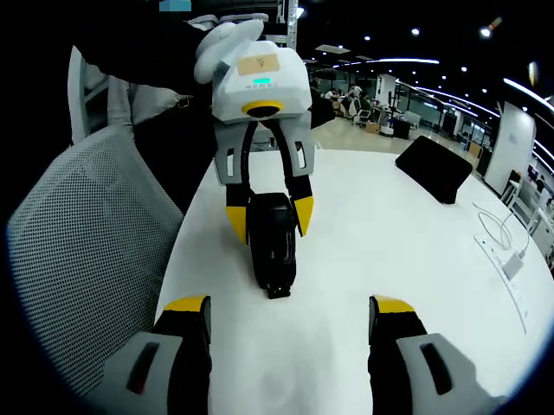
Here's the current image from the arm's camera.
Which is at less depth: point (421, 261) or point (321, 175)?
point (421, 261)
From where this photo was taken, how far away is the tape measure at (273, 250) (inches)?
about 6.5 inches
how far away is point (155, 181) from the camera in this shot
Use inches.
about 9.9 inches
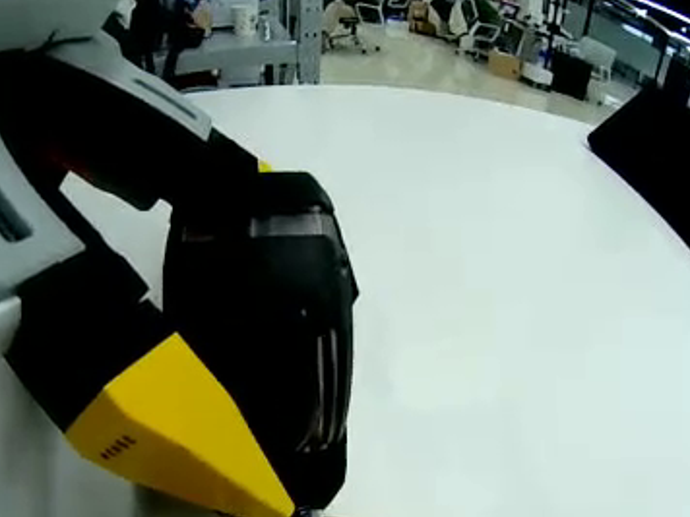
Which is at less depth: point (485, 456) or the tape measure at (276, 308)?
the tape measure at (276, 308)
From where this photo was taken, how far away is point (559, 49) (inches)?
about 151.9 inches
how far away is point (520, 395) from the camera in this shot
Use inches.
about 6.3 inches
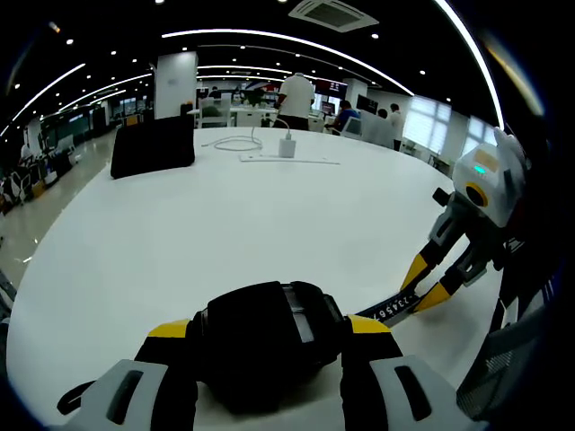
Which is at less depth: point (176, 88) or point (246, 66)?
point (176, 88)
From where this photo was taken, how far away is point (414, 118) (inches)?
about 144.7 inches
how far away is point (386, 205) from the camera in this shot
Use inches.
about 14.5 inches
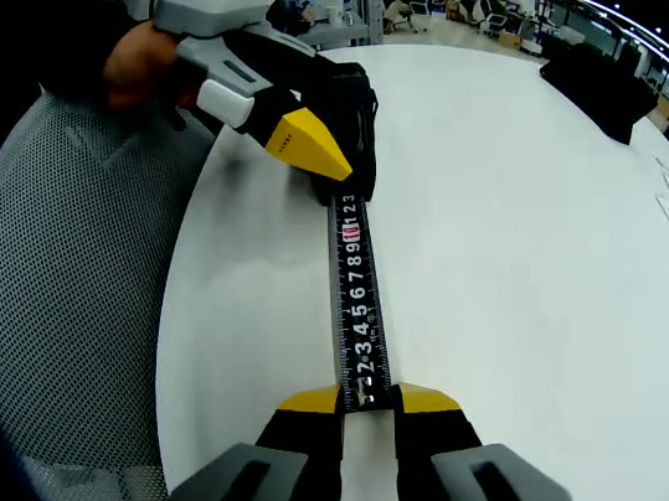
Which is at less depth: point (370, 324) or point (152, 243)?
point (370, 324)
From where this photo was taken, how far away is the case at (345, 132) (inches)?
about 5.7 inches
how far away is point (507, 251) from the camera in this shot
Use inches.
about 5.9 inches
